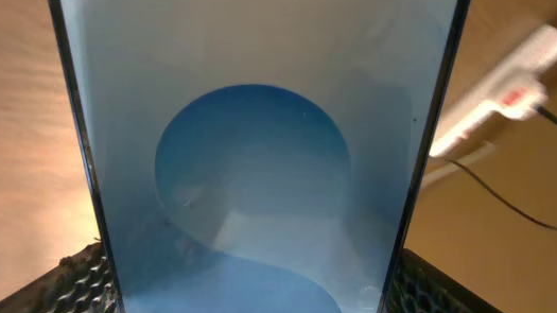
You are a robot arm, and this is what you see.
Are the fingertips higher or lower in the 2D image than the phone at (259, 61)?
Lower
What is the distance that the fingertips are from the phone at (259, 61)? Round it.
About 6 centimeters
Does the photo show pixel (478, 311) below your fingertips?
Yes
